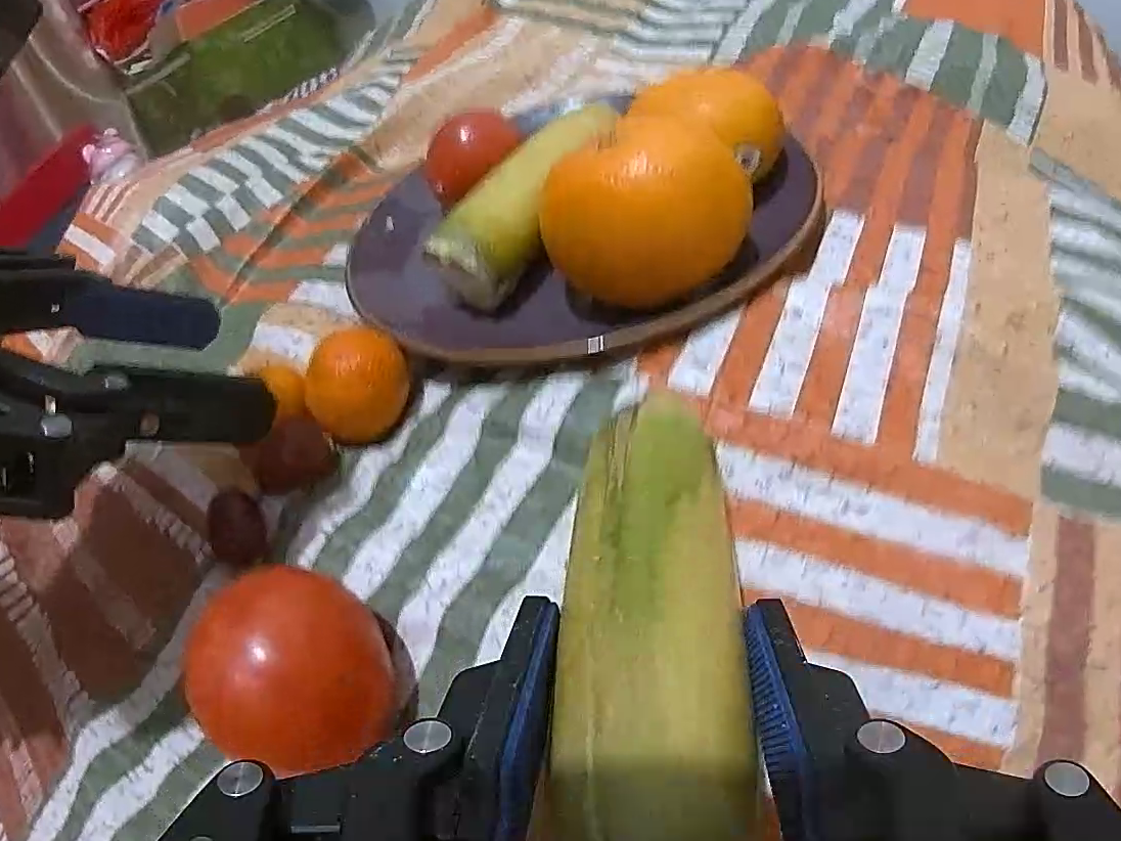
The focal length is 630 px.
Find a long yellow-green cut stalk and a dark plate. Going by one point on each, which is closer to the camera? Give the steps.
Long yellow-green cut stalk: pixel (651, 805), depth ≈ 7.5 cm
Dark plate: pixel (548, 324), depth ≈ 20.2 cm
Comparison: 7.5 < 20.2
Closer to the camera: long yellow-green cut stalk
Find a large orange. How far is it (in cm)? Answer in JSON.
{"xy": [644, 214], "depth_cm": 16.4}
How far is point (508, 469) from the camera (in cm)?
17.0
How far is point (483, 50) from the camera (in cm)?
36.4
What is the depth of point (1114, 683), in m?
0.117
